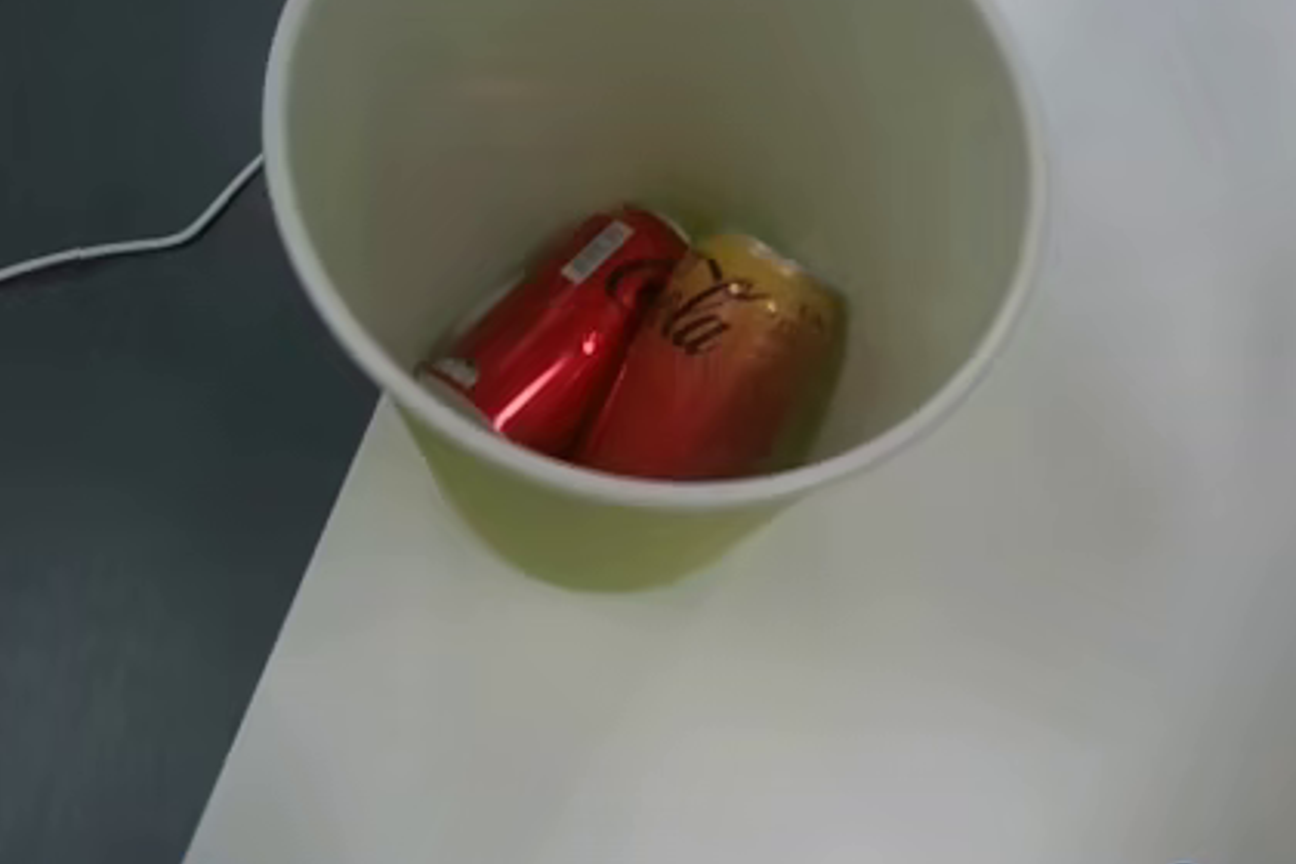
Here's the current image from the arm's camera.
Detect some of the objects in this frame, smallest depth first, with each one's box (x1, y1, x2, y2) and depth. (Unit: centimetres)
1. red soda can: [577, 231, 845, 481]; 44.8 cm
2. red soda can: [420, 207, 688, 457]; 46.0 cm

